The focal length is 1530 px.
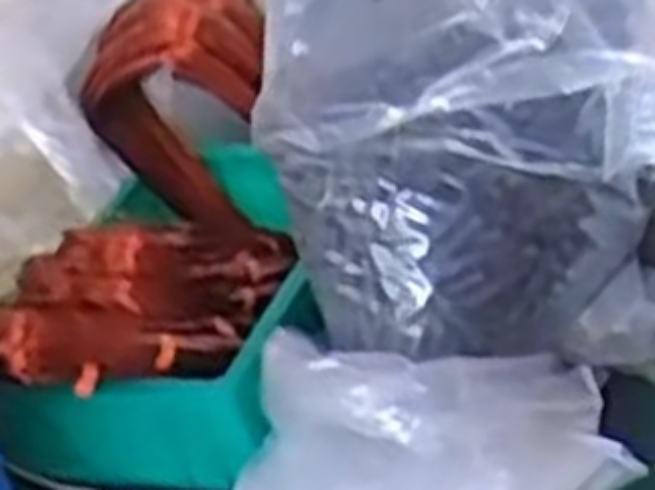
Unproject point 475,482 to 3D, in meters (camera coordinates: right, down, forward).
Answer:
(0.067, 0.109, 0.693)

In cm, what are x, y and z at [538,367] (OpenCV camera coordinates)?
(10.2, 6.0, 73.6)

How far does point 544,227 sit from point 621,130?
0.198ft

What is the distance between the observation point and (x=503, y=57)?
0.662 meters

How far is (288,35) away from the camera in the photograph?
2.459 ft

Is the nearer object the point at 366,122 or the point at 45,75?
the point at 366,122

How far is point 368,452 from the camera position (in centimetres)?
69.2

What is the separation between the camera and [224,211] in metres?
0.975

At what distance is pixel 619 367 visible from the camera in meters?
0.784

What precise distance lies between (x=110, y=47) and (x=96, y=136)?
5.8 cm

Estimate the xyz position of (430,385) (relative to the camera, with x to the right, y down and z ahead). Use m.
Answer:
(0.046, 0.063, 0.680)

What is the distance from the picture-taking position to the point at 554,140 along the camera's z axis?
0.721 metres

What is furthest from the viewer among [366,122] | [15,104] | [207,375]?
[15,104]

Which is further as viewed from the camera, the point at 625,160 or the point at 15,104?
the point at 15,104

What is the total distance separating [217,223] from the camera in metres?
0.981

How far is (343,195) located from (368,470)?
0.132 metres

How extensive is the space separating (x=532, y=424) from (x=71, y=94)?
15.82 inches

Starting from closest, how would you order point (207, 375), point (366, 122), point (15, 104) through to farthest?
point (366, 122) < point (207, 375) < point (15, 104)

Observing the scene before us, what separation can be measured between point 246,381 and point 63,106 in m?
0.289

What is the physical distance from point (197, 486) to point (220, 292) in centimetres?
10.2

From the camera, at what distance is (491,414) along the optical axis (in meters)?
0.693

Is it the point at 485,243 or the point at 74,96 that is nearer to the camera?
the point at 485,243

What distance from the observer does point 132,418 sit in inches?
30.39
